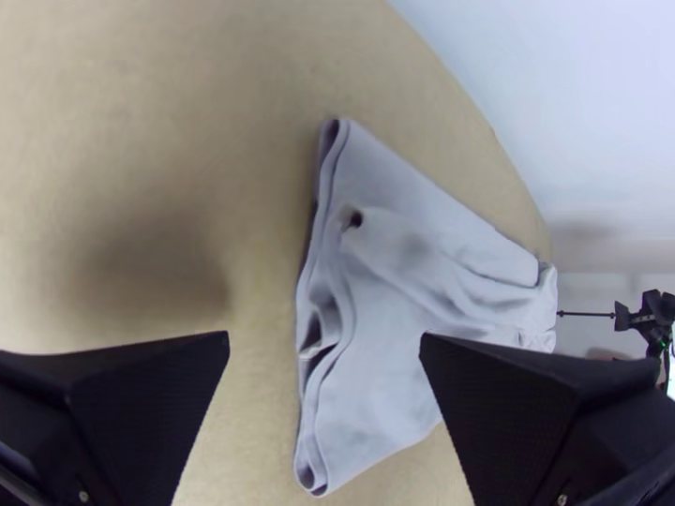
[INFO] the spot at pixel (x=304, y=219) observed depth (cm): 16
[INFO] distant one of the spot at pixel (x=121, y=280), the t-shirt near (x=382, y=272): t-shirt near (x=382, y=272)
